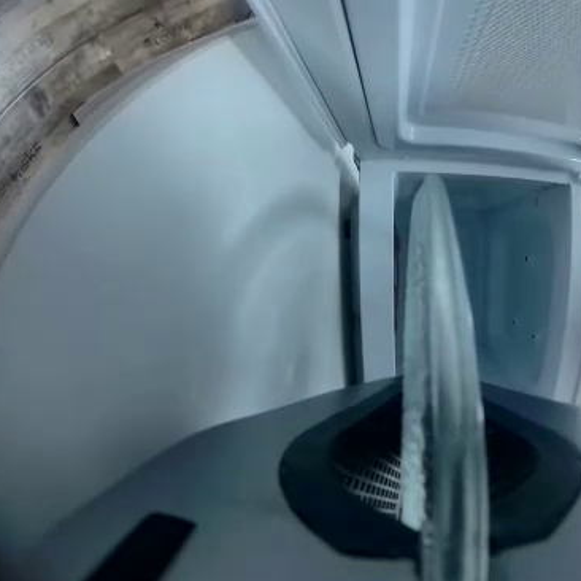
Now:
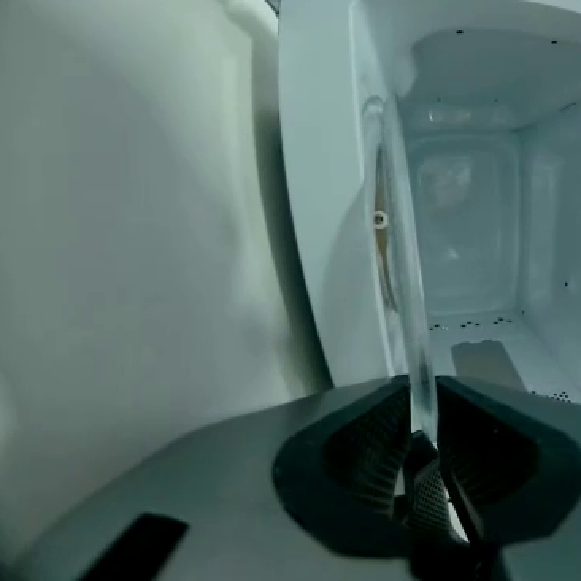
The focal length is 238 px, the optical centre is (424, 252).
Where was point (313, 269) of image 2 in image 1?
[364, 284]
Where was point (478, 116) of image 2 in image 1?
[455, 201]
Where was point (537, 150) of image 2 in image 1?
[495, 227]
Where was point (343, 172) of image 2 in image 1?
[383, 246]
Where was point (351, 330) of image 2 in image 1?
[376, 314]
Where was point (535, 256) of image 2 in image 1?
[492, 304]
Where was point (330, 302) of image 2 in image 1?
[369, 300]
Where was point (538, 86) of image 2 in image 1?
[492, 189]
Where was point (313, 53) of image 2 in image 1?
[375, 193]
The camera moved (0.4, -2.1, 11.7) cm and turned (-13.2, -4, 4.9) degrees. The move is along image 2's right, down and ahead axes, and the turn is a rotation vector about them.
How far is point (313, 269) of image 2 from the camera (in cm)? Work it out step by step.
In image 1: (364, 284)
Lens distortion: too large to triangulate
Depth ≈ 8.1 cm
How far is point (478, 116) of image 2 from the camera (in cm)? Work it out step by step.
In image 1: (455, 201)
Lens distortion: too large to triangulate
Depth ≈ 28.1 cm
